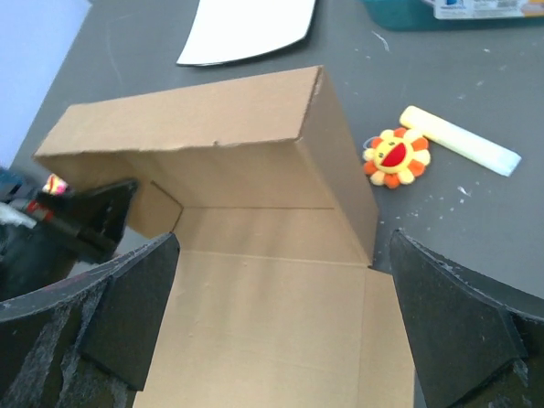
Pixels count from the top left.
(1) How far is the sunflower toy at pixel column 397, row 156 from where the fingertips are? No need to be exact.
Solution: 9 inches
